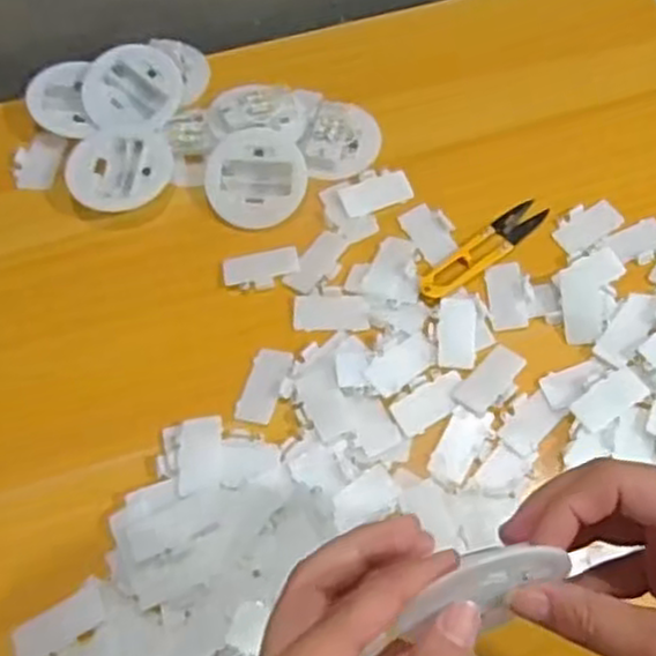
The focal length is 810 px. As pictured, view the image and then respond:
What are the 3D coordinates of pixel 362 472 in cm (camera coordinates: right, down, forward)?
(2.1, 8.3, 46.6)

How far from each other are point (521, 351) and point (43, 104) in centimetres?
37.6

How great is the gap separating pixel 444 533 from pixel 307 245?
213 mm

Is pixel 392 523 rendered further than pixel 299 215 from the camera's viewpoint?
No

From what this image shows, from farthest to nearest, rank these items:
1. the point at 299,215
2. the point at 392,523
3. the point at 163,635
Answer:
the point at 299,215 > the point at 163,635 > the point at 392,523

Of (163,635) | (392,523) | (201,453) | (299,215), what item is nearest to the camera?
(392,523)

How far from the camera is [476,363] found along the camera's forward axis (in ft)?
1.60

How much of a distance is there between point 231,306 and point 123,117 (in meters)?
0.17

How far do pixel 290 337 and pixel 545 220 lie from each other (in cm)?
18.6

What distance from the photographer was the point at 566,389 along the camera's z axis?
46.9cm

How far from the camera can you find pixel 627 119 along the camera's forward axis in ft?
1.88

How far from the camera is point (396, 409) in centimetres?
48.3

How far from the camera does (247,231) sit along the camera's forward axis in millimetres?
557

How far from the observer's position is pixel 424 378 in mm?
488

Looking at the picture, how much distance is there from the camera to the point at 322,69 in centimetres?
62.9

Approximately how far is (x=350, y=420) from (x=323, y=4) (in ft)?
1.24

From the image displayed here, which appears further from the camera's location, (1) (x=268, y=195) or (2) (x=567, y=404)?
(1) (x=268, y=195)

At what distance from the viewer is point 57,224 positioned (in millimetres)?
589

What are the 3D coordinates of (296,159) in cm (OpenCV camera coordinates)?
(-1.9, -11.2, 55.6)

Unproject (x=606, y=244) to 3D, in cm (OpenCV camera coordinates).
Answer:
(18.5, -5.6, 51.4)

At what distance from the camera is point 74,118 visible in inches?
23.88

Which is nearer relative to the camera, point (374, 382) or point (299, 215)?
point (374, 382)

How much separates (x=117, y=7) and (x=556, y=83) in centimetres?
34.0
